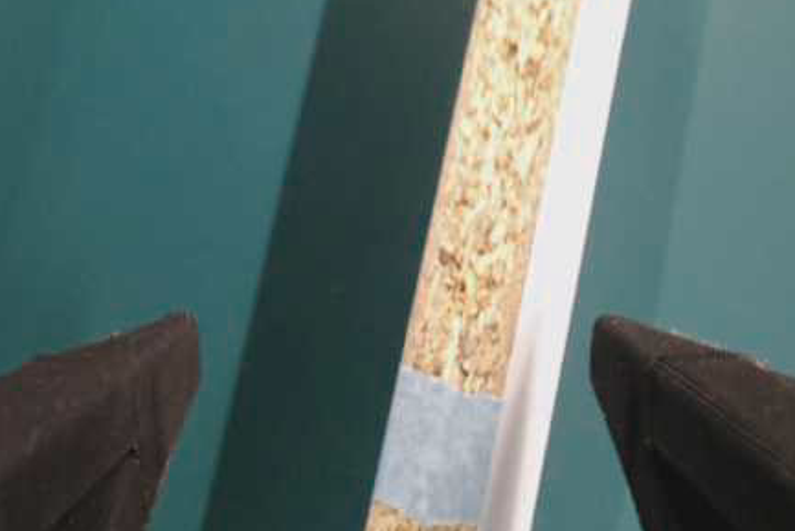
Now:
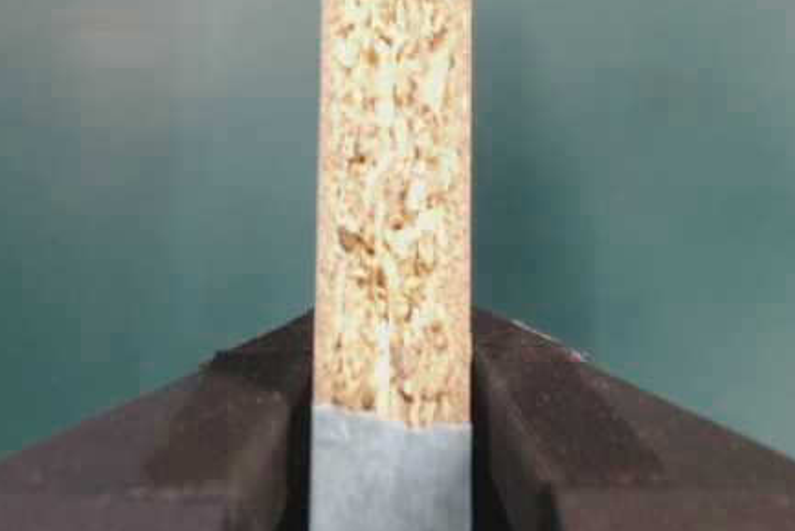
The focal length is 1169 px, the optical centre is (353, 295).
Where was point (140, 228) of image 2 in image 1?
out of view
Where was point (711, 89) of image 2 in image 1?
out of view
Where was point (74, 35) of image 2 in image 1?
out of view
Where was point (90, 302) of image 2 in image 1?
out of view
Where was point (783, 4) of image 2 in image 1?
out of view
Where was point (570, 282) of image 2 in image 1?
out of view
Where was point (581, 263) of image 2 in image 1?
out of view
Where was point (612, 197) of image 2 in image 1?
out of view
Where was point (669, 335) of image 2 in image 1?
out of view
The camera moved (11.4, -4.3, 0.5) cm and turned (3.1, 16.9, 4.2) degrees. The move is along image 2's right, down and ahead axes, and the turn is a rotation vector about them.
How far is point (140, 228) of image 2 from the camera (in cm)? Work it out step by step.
In image 1: out of view, so can't triangulate
Estimated depth ≈ 21.2 cm
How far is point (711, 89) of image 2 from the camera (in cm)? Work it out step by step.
In image 1: out of view, so can't triangulate
Estimated depth ≈ 21.1 cm
